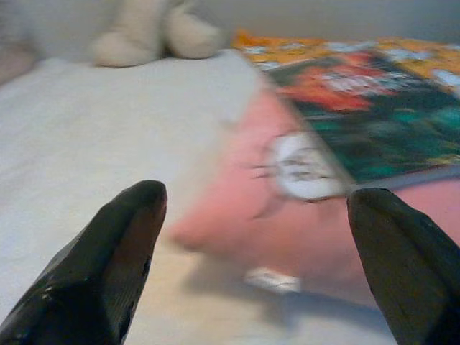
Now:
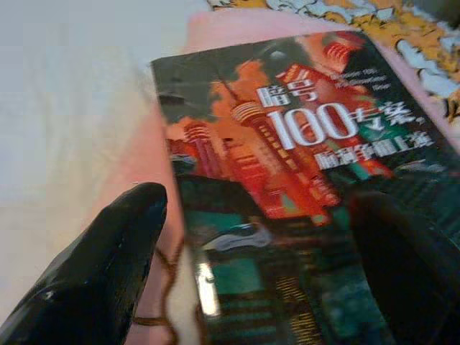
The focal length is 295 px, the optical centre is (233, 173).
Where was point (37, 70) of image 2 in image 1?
[160, 128]
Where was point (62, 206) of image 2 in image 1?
[184, 188]
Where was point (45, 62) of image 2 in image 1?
[163, 124]
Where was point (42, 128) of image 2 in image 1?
[167, 154]
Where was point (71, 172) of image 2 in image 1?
[186, 173]
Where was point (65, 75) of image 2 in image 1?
[175, 129]
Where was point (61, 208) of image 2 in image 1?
[183, 189]
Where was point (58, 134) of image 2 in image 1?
[176, 156]
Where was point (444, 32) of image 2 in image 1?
out of view
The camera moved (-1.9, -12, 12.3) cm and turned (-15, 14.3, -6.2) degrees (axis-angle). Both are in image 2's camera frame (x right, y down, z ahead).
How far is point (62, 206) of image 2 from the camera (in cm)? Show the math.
Match in image 1: (184, 188)
Lens distortion: small
With the camera's turn undone = (184, 188) rotated by (15, -14.3, 6.2) degrees = (104, 97)
Disparity in y = 97 - 206 = -109 px
Pixels from centre = 97 - 173 = -76 px
Depth = (focal length * move down - pixels from centre * move ahead) / disparity = (295 * (-12) - (-76) * 12.3) / (-109) = (-3540 - (-934.8)) / (-109) = -2605.2 / (-109) = 23.9 cm
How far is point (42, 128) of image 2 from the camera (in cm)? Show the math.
Match in image 1: (167, 154)
Lens distortion: small
With the camera's turn undone = (167, 154) rotated by (15, -14.3, 6.2) degrees = (84, 54)
Disparity in y = 54 - 128 = -74 px
Pixels from centre = 54 - 173 = -119 px
Depth = (focal length * move down - pixels from centre * move ahead) / disparity = (295 * (-12) - (-119) * 12.3) / (-74) = (-3540 - (-1463.7)) / (-74) = -2076.3 / (-74) = 28.1 cm
